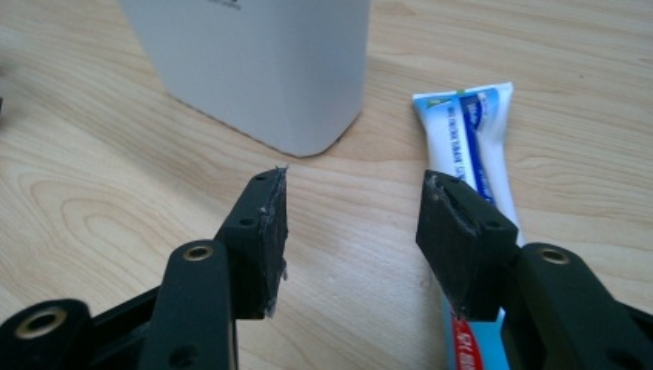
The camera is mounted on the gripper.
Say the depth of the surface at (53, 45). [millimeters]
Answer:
300mm
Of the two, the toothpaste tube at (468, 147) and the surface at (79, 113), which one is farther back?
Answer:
the surface at (79, 113)
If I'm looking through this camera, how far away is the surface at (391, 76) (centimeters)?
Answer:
24.7cm
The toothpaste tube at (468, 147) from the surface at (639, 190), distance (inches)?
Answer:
4.1in
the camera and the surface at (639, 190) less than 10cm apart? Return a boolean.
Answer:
false
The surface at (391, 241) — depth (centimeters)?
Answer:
16.8cm
